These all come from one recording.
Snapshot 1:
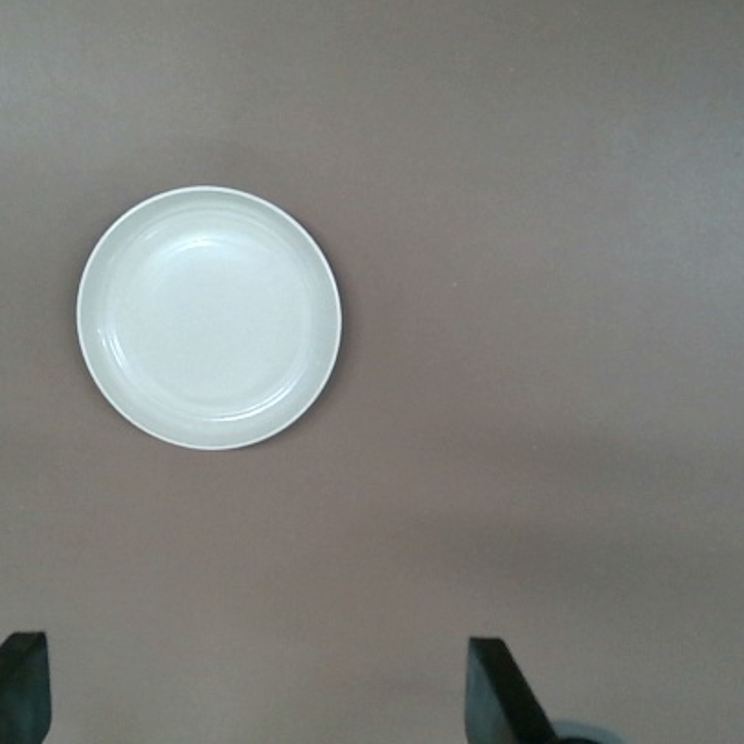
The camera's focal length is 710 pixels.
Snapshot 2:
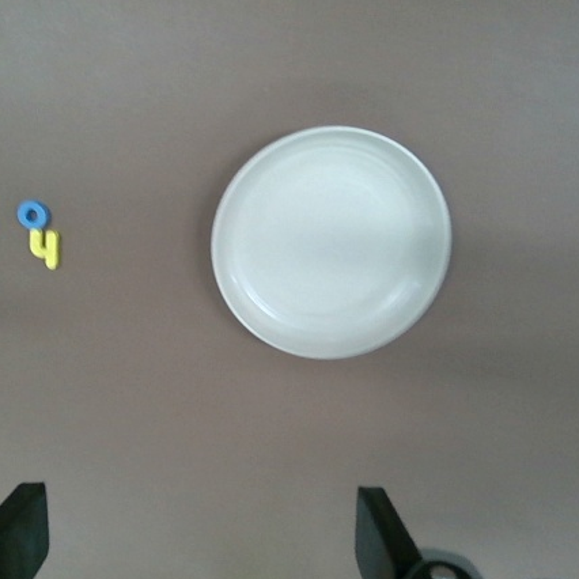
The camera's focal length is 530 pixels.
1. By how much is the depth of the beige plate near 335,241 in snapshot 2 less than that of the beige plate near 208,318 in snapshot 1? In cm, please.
10 cm.
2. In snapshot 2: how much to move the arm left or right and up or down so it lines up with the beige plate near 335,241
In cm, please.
10 cm to the right, 8 cm up.
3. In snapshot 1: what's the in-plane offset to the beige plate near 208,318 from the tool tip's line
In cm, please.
7 cm to the left, 7 cm up.
